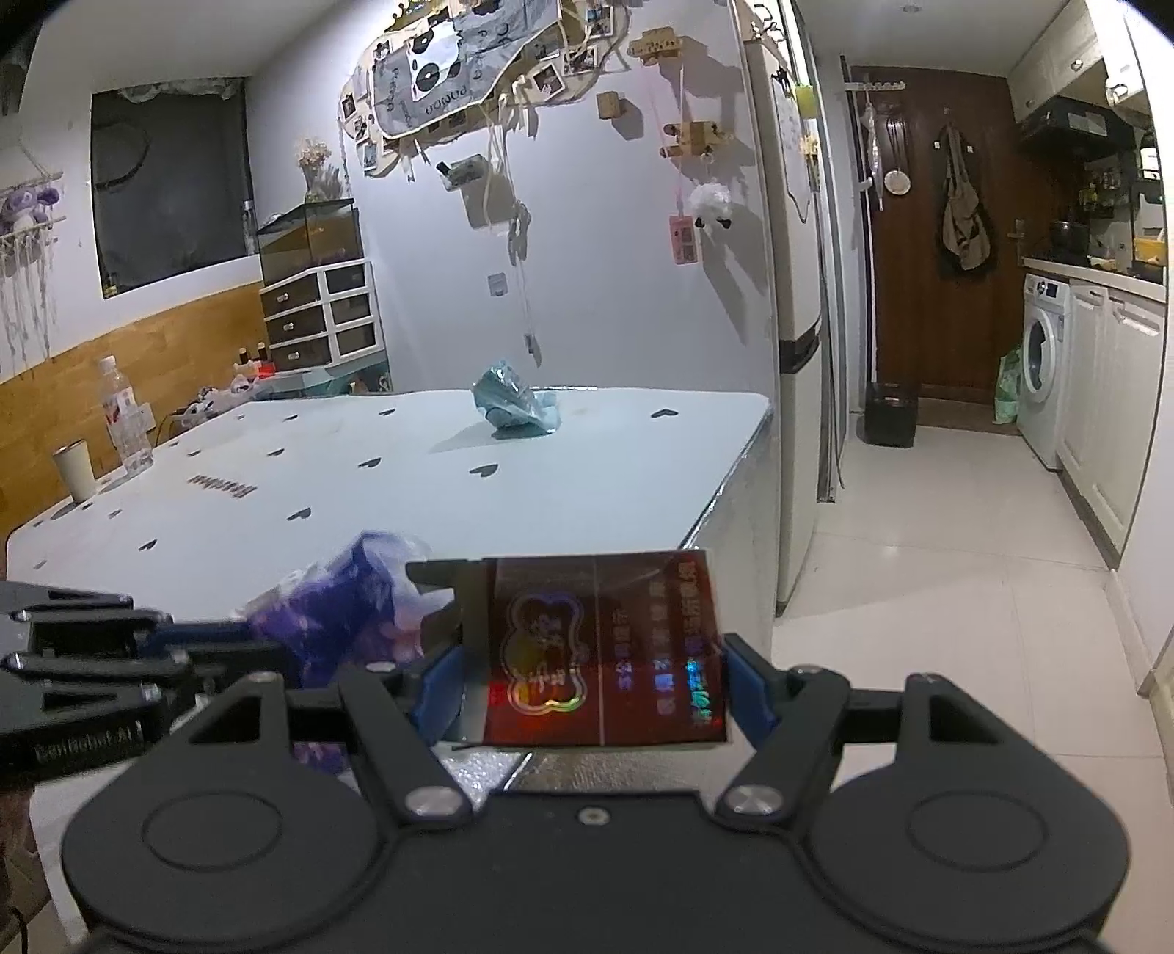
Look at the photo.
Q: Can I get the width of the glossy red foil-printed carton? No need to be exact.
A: The span of the glossy red foil-printed carton from edge to edge is 57 millimetres.
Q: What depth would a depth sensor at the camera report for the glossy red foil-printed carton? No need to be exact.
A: The glossy red foil-printed carton appears at a camera distance of 119 millimetres.
